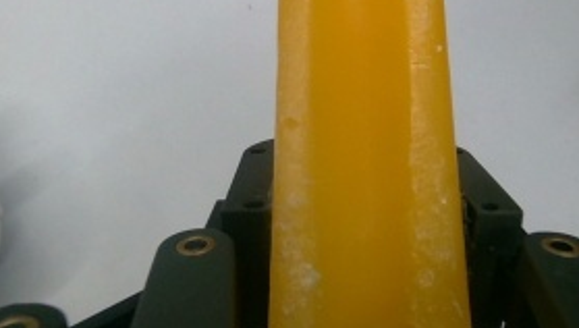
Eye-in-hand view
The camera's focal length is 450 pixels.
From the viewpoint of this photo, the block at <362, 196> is 7 centimetres away.
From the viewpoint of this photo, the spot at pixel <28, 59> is 28 centimetres away.
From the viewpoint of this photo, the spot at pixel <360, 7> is 9 centimetres away.
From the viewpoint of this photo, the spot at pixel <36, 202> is 24 centimetres away.
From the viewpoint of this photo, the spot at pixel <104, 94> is 27 centimetres away.
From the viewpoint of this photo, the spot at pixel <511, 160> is 26 centimetres away.
